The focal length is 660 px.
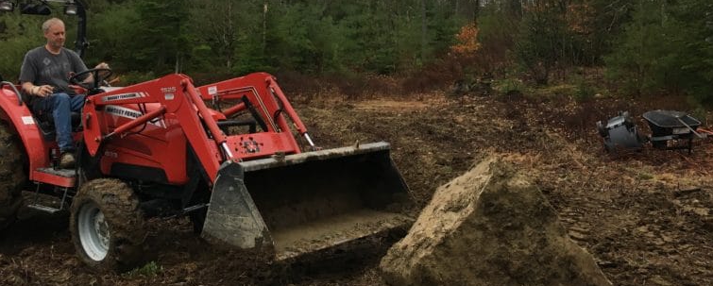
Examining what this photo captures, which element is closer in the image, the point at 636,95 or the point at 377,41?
the point at 636,95

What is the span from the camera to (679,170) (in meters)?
8.30

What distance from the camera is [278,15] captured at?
64.4 ft

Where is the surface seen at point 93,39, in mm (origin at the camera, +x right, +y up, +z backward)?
(-7955, 3136, -19498)

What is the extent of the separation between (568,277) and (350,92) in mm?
14352

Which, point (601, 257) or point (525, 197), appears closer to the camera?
point (525, 197)

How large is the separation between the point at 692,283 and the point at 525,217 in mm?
1396

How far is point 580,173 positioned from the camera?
26.7 feet

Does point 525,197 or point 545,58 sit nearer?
point 525,197

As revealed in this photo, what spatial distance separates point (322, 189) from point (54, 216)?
3119 millimetres

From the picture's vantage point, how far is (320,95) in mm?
17386

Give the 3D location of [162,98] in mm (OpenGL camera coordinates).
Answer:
(-1394, 319, -4665)

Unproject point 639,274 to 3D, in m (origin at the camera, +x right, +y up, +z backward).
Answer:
(1.87, -0.87, -4.41)

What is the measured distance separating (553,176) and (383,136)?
3640 mm

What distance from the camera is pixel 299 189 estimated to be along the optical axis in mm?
4959

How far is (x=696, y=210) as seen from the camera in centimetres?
611

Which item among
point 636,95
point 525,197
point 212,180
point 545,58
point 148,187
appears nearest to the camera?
point 525,197

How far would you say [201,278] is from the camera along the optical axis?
444 cm

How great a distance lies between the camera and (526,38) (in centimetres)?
1888

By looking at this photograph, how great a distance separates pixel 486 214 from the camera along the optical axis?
3.62m

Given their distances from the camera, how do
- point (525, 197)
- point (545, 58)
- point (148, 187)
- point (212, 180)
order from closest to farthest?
1. point (525, 197)
2. point (212, 180)
3. point (148, 187)
4. point (545, 58)

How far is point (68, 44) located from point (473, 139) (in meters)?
11.9

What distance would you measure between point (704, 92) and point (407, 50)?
14296 millimetres
